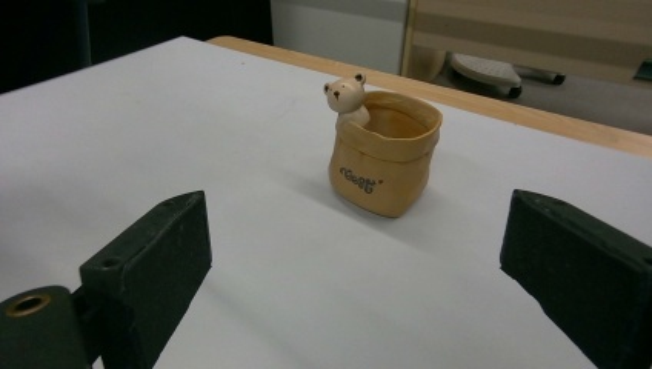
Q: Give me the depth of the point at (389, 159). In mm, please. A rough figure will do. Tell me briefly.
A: 235 millimeters, roughly.
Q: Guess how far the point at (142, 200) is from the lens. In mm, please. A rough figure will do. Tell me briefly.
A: Looks like 293 millimeters.
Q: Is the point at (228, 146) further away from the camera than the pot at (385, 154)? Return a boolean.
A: True
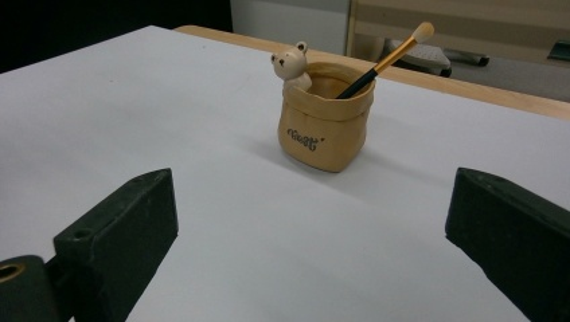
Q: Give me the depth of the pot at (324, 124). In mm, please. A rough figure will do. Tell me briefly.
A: 238 millimeters, roughly.
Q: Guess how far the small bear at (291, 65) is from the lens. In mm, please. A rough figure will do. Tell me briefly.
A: Looks like 229 millimeters.
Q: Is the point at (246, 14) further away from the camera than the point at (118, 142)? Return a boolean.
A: True
